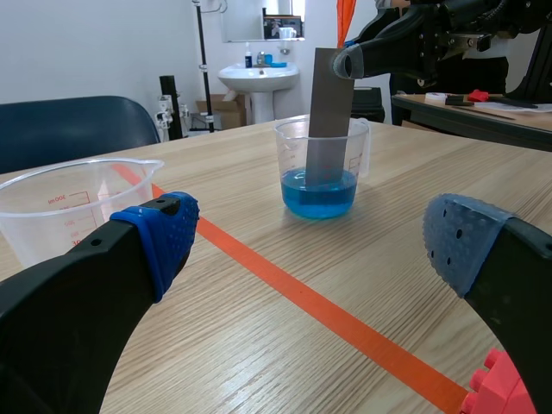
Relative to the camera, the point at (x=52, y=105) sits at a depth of 0.65 meters.
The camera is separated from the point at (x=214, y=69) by 2.53 meters.
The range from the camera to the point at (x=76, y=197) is 0.24 meters.
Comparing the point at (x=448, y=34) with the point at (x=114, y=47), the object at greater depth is the point at (x=114, y=47).
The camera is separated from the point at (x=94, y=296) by 0.07 meters.
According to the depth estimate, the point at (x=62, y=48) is 1.65 meters from the camera.
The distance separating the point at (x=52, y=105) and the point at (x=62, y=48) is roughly 1.32 meters.
